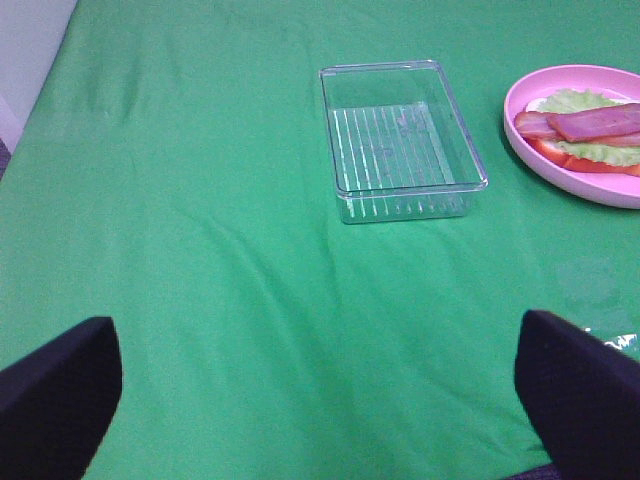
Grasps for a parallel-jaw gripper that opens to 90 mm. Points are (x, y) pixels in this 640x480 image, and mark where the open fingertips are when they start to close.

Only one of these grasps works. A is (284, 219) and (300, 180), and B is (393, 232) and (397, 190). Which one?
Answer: B

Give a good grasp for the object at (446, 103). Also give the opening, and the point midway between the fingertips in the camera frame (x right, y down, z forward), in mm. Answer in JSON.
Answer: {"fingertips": [[320, 153], [341, 154]], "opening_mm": 23, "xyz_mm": [13, -67, 513]}

